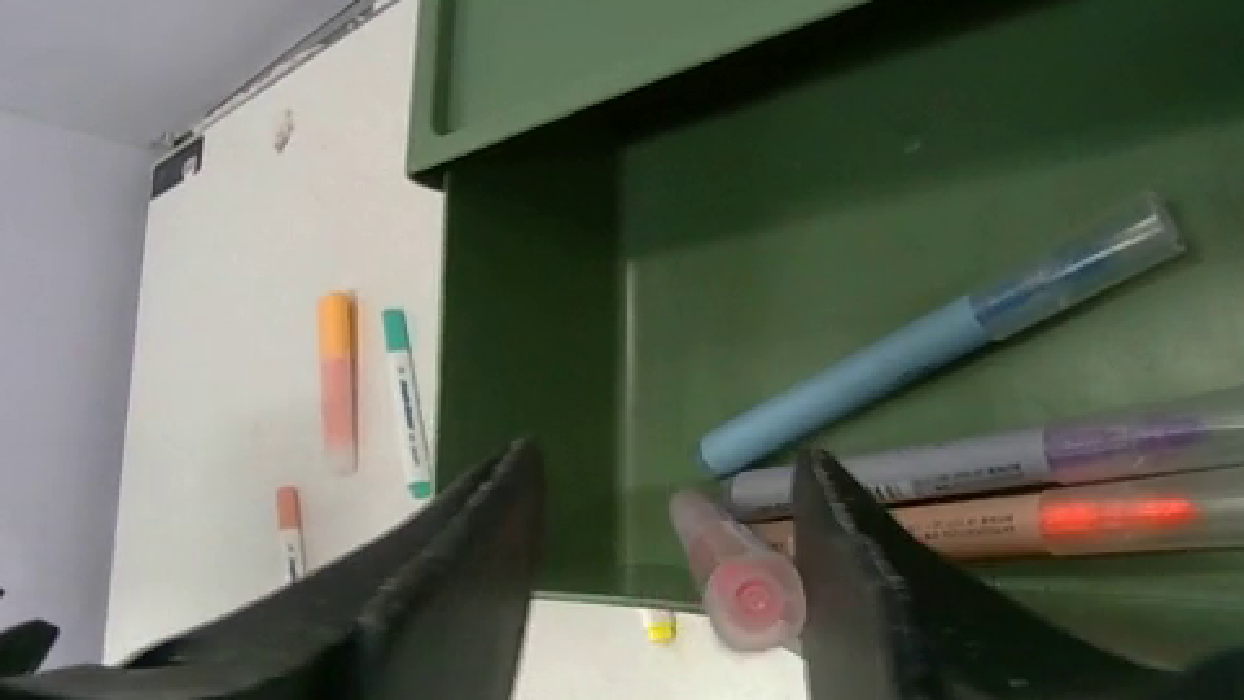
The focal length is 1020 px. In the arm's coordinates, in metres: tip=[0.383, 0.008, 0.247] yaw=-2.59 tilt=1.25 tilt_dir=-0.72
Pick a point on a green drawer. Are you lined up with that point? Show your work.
Green drawer: at (672, 252)
Where the gripper would land if lowered straight down: (942, 508)
Error right in the picture ≈ -0.072 m
Error up in the picture ≈ 0.070 m
Picture right, in the arm's axes = (cos(yaw), sin(yaw)) = (cos(-2.59), sin(-2.59)) = (-0.852, -0.524)
Picture up, in the arm's axes = (-sin(yaw), cos(yaw)) = (0.524, -0.852)
Move = error right · picture right + error up · picture up = -0.072 · (-0.852, -0.524) + 0.070 · (0.524, -0.852) = (0.098, -0.022) m
Goal = tip + move = (0.383, 0.008) + (0.098, -0.022) = (0.481, -0.014) m
Distance to move = √(0.098² + (-0.022)²) = 0.100 m
Lined up (within 0.02 m)? 0.100 ≥ 0.02, so no
